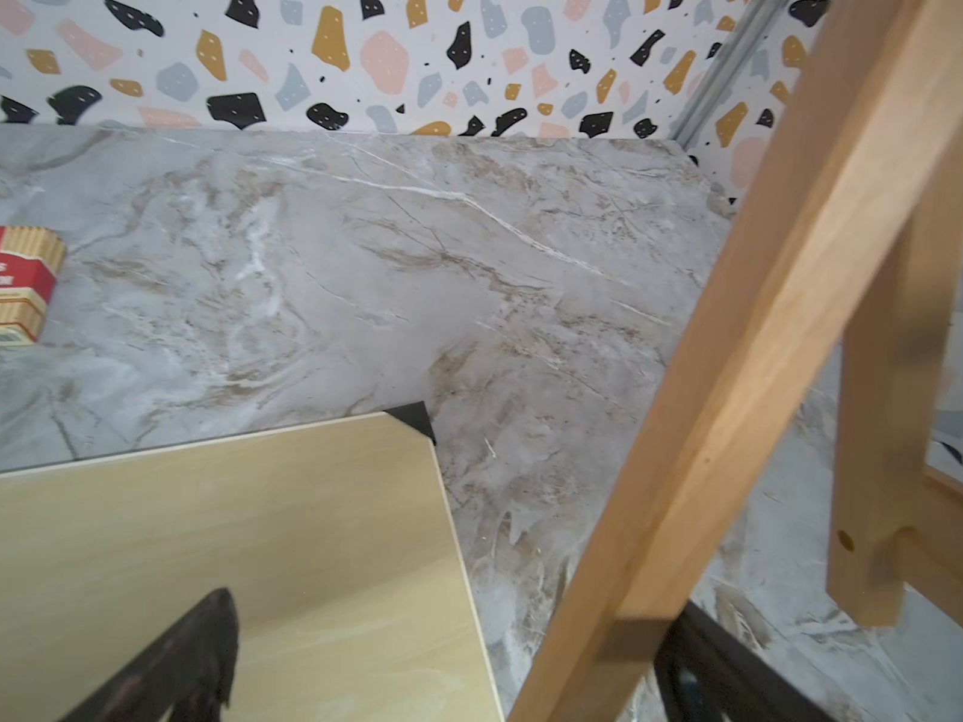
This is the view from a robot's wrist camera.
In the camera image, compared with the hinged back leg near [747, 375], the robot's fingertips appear lower.
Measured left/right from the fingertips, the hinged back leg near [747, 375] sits 0.04 m to the right.
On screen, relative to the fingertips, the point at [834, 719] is lower.
